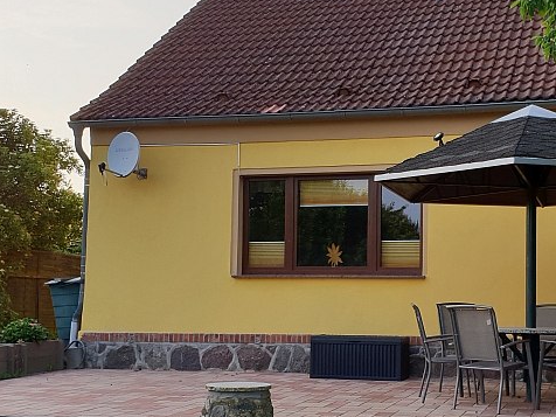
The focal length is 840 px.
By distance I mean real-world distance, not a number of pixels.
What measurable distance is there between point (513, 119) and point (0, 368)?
6305 mm

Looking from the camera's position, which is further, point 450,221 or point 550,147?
point 450,221

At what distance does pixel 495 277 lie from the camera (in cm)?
946

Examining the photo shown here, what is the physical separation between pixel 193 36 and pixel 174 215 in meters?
3.42

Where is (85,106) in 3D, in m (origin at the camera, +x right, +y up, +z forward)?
(-2.50, 1.33, 11.44)

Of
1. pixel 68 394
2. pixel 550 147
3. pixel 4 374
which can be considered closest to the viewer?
pixel 550 147

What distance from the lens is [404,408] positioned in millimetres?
6910

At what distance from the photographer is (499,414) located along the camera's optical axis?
6.42m

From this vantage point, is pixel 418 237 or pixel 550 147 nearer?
pixel 550 147

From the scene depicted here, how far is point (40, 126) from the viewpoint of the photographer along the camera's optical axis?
19.5 m

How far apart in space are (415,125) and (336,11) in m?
3.47

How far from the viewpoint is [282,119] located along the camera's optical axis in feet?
33.9

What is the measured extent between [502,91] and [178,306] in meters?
4.76

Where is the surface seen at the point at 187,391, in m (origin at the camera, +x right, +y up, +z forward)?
(-0.88, -1.81, 8.36)

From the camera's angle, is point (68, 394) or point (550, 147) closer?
point (550, 147)

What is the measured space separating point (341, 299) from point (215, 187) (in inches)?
84.4

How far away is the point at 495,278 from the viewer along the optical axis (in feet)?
31.0

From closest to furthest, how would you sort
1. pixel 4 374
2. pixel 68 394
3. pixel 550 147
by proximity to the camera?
1. pixel 550 147
2. pixel 68 394
3. pixel 4 374

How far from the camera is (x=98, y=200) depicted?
1113 centimetres

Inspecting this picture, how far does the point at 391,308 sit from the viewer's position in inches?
384

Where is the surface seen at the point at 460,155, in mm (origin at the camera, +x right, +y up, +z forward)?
(1510, 436, 6870)

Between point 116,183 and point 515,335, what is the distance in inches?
231

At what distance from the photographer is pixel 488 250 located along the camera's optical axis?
9503 millimetres
